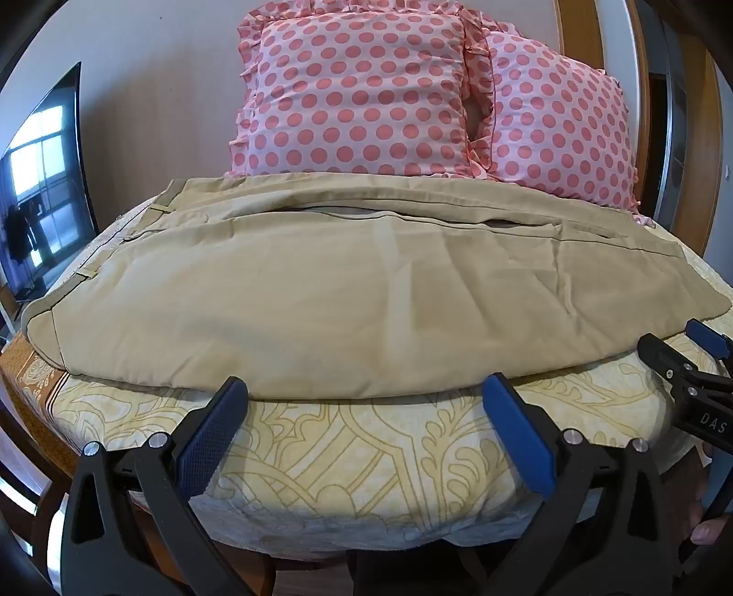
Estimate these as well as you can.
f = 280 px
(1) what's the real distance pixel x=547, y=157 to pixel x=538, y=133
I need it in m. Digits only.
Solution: 0.049
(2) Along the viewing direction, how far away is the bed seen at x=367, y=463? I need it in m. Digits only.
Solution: 0.089
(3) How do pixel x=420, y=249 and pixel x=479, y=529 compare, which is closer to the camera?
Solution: pixel x=479, y=529
